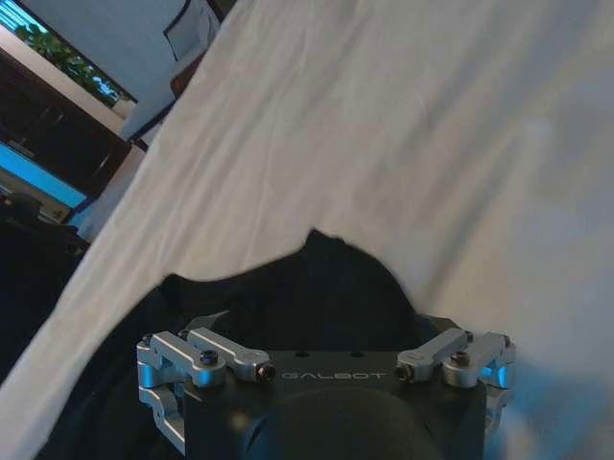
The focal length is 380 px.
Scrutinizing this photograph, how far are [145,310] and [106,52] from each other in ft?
13.897

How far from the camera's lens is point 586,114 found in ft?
0.674

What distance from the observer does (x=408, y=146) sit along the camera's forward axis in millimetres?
280

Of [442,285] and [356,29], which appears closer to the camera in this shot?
[442,285]

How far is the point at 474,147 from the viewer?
241 millimetres

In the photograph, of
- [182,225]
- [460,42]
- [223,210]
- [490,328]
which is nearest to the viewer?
[490,328]

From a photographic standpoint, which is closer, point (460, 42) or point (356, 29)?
point (460, 42)

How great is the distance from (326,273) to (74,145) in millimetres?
4972

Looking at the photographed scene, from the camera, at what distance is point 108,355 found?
365 millimetres

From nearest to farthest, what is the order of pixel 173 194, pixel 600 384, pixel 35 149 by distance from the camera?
1. pixel 600 384
2. pixel 173 194
3. pixel 35 149

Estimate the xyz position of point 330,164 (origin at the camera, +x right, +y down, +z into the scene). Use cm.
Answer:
(2.5, -6.1, 33.5)

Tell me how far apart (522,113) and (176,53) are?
3843 mm

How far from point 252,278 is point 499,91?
225 millimetres

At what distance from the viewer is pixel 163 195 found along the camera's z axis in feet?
1.978

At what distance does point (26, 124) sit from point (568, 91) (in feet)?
16.381

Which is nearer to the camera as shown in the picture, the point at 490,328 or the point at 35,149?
the point at 490,328

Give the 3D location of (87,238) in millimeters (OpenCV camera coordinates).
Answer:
(-2125, 56, 3696)

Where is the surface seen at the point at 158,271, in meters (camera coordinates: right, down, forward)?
(-0.181, 0.049, 0.471)

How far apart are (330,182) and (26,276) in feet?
9.847

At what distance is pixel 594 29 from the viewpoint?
0.233 meters

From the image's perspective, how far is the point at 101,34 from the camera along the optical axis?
3.576 m

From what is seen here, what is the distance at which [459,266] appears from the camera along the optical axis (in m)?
0.204

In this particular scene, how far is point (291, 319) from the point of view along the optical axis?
9.97 inches
